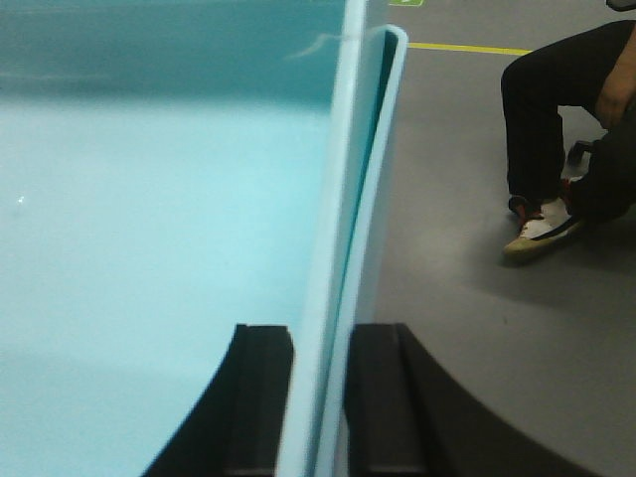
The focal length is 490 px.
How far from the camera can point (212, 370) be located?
20.9 cm

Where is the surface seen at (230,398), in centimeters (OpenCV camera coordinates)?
(-1.5, 3.1, 8.7)

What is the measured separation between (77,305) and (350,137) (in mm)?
160

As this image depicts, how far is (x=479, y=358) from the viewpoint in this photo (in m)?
1.217

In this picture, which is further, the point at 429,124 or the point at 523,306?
the point at 429,124

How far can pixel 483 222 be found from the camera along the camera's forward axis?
154.8cm

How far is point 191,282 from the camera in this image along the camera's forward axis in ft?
0.761

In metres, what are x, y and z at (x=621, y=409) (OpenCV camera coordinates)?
(0.667, 0.412, 1.084)

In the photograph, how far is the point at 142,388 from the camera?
207 millimetres

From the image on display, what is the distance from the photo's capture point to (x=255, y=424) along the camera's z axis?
82 millimetres

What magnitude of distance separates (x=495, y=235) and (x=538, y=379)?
476mm

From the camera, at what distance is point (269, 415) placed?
85 millimetres

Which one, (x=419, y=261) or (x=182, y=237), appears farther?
(x=419, y=261)

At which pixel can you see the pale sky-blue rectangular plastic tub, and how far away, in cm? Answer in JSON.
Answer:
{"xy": [150, 248], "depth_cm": 24.1}

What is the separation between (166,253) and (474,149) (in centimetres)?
173.9

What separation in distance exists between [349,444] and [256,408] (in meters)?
0.017

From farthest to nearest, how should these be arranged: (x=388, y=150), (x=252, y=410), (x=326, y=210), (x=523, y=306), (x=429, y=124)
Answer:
(x=429, y=124) → (x=523, y=306) → (x=388, y=150) → (x=326, y=210) → (x=252, y=410)

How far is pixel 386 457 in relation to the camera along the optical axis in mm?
78
